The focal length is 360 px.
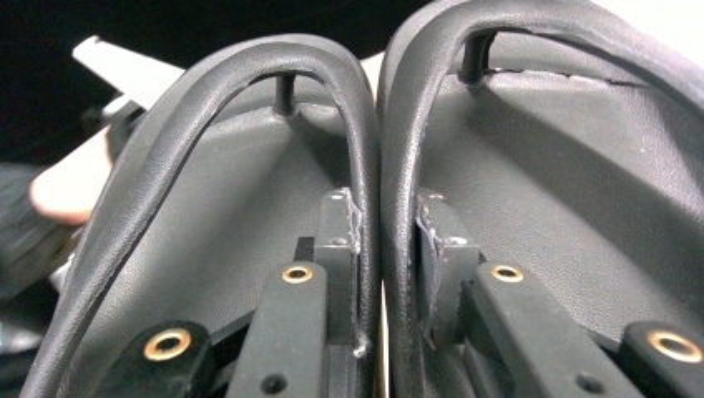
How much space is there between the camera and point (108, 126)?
0.290 meters

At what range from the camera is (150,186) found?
10.5cm

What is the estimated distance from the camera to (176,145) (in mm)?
110

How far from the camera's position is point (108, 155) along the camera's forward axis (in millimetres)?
297
